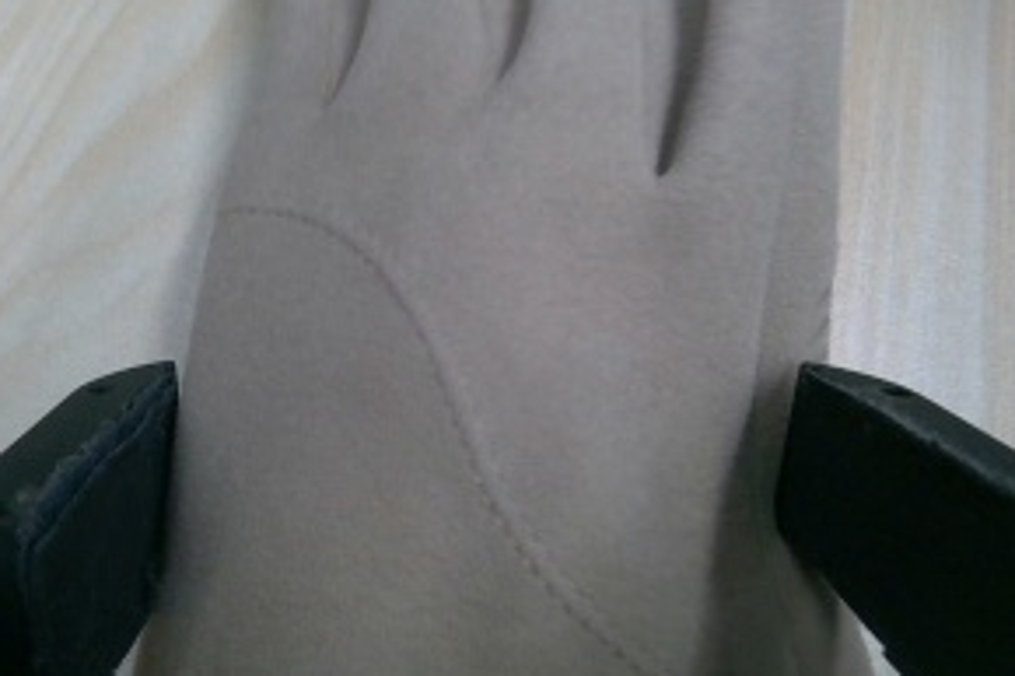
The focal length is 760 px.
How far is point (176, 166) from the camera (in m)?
0.128
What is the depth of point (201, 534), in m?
0.089
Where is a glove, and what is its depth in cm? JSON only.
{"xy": [491, 593], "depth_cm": 8.9}
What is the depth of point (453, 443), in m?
0.094
